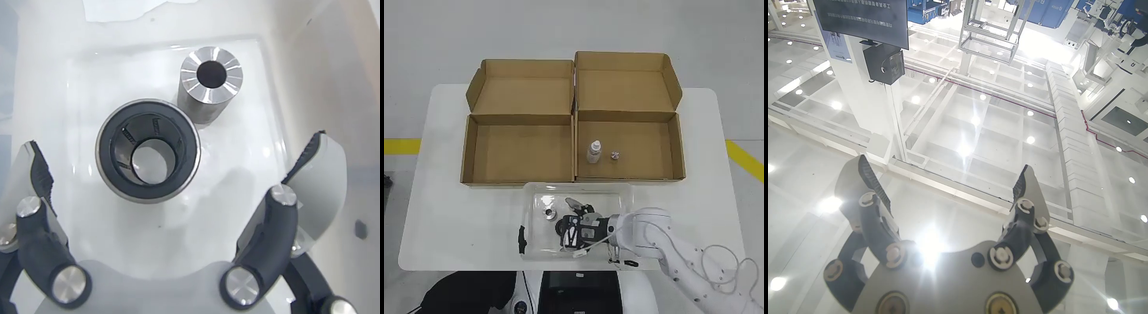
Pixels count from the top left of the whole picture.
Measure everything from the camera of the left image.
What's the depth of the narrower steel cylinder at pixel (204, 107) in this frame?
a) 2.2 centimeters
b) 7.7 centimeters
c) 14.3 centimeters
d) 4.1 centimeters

c

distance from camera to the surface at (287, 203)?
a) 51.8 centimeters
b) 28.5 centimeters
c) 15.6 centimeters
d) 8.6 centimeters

d

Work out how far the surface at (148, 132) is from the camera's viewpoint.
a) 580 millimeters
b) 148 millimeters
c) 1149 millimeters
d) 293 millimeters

b

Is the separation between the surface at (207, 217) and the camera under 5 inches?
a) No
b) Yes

a

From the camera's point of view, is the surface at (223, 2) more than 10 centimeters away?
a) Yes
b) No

a

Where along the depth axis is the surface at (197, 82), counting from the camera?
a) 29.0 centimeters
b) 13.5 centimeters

b

